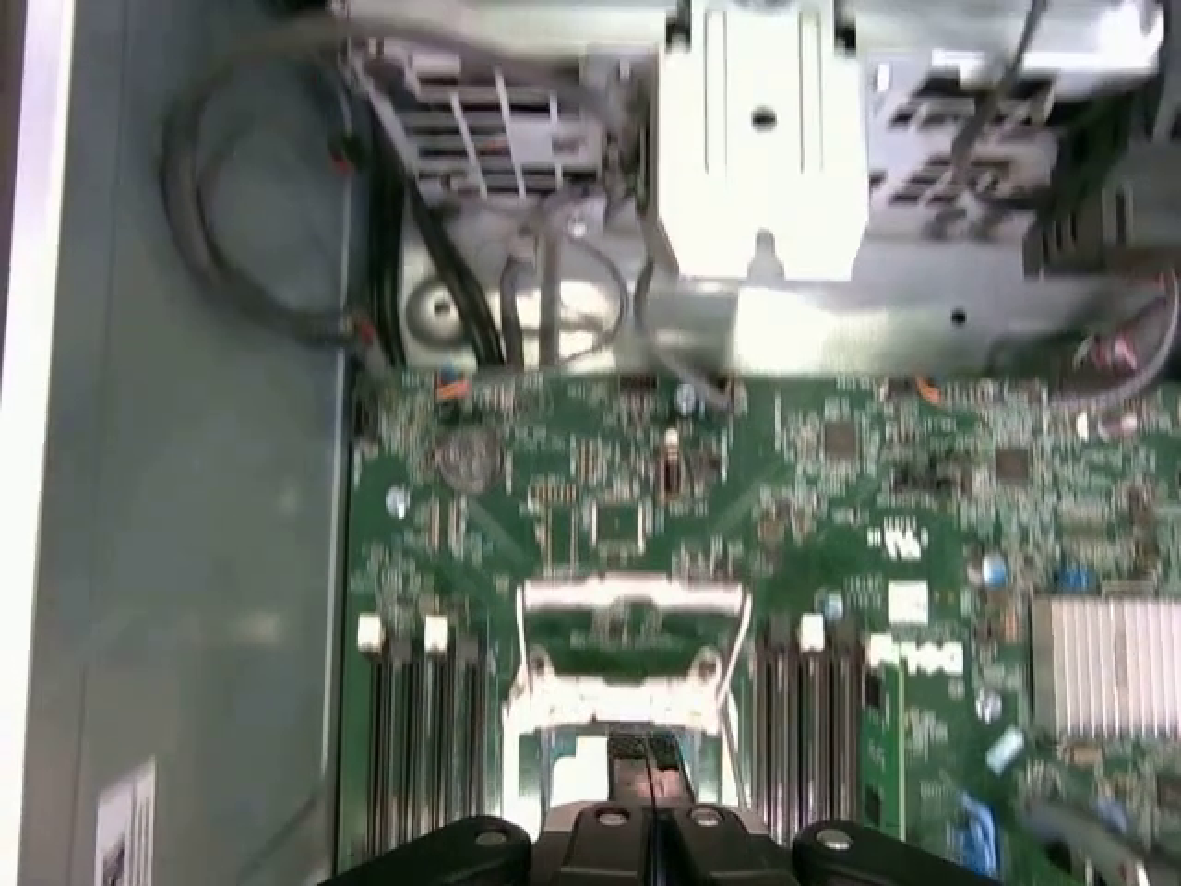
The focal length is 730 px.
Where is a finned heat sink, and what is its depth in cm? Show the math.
Position in the image: (1108, 665)
Edge pixels: (1106, 598), (1106, 737)
Size in pixels = 737 - 598 = 139 px
Real size ~ 4.4 cm
Depth = focal length * real size / size in pixels = 730 * 4.4 / 139 = 23.1 cm
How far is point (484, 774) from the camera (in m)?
0.234
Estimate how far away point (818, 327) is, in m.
0.259
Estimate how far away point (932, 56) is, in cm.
17.0
